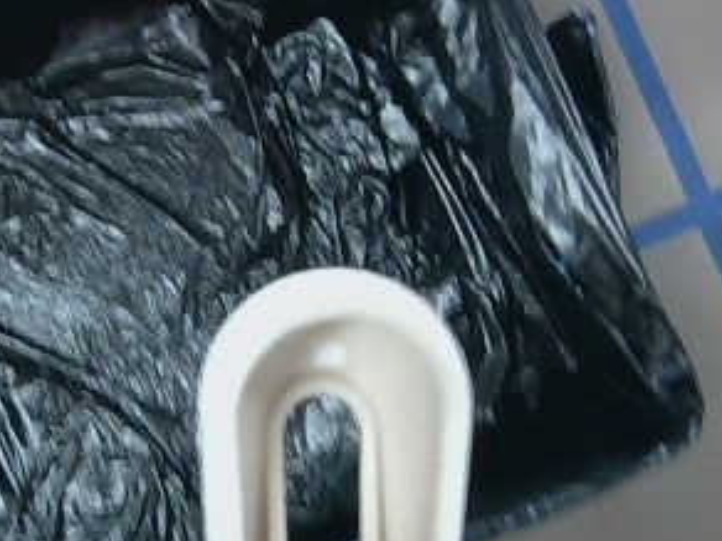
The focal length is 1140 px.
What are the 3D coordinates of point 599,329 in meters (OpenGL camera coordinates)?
(0.078, -0.020, -0.386)

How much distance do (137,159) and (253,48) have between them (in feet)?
0.20

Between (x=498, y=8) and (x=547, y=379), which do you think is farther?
(x=547, y=379)

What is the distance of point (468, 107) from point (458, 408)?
0.877ft

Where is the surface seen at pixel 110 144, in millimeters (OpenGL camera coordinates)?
(-96, 48, -435)

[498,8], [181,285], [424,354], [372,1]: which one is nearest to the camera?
[424,354]

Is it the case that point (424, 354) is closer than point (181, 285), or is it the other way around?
point (424, 354)

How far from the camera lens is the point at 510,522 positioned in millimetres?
370

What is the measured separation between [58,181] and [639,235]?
8.92 inches

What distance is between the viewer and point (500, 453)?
409mm

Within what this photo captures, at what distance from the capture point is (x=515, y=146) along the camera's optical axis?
0.38 meters

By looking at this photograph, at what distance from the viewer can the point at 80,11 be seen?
414 millimetres

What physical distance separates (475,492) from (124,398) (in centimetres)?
13.6

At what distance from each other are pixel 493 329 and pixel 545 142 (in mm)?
81

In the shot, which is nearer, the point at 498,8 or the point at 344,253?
the point at 498,8

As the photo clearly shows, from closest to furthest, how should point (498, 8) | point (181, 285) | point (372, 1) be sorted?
1. point (498, 8)
2. point (372, 1)
3. point (181, 285)

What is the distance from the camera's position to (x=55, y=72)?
1.402 ft

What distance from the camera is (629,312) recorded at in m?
0.37

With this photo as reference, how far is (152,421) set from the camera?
1.404 feet

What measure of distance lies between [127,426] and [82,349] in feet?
0.11

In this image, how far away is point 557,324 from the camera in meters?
0.41

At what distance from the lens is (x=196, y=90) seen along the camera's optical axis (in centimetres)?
43.6

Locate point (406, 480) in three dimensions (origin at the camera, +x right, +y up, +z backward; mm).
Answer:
(6, -26, -142)
